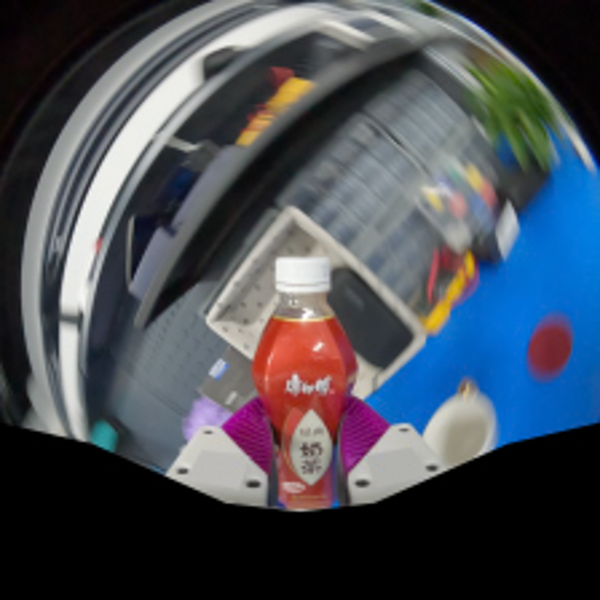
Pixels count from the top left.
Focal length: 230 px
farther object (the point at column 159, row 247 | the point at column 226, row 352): The point at column 226, row 352
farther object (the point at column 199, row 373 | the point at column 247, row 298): The point at column 199, row 373
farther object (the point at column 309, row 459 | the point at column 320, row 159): The point at column 320, row 159
